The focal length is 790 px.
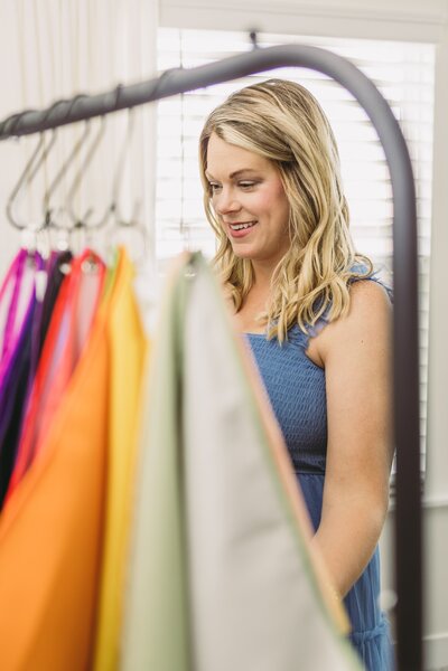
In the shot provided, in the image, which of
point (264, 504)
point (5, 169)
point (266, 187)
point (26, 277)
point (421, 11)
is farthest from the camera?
point (421, 11)

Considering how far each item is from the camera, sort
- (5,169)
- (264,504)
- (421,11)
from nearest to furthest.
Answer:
1. (264,504)
2. (5,169)
3. (421,11)

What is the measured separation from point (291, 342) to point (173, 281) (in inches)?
23.5

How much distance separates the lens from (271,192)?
1.10 m

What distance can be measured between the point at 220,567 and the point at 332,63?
0.36 meters

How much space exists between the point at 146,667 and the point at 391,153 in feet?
1.15

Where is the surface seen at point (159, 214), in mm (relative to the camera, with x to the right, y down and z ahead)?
(-180, -340, 2215)

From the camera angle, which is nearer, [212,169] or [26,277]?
[26,277]

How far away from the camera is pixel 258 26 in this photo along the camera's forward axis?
222 centimetres

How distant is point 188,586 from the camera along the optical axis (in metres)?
0.46

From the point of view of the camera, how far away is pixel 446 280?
7.99ft

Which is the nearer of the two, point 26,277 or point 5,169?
point 26,277

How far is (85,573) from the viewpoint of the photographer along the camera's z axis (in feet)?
1.58

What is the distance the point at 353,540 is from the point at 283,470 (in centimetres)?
47

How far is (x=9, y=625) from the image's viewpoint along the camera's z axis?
0.46 meters

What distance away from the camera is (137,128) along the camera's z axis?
202cm

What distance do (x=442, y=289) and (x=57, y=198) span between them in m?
1.21

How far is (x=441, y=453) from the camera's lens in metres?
2.45

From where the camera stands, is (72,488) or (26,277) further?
(26,277)

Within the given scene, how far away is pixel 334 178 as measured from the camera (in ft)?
3.66

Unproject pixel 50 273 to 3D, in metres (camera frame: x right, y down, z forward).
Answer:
(-0.13, -0.05, 0.60)

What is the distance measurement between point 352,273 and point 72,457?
0.65 m

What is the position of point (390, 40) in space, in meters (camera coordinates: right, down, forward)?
(0.49, -0.87, 2.34)
